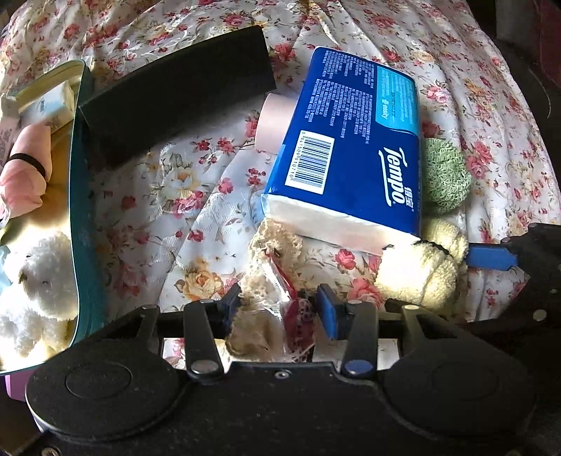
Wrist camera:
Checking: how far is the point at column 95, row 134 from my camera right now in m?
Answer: 0.156
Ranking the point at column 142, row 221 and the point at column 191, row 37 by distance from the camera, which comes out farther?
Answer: point at column 191, row 37
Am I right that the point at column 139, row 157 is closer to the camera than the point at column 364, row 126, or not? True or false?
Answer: false
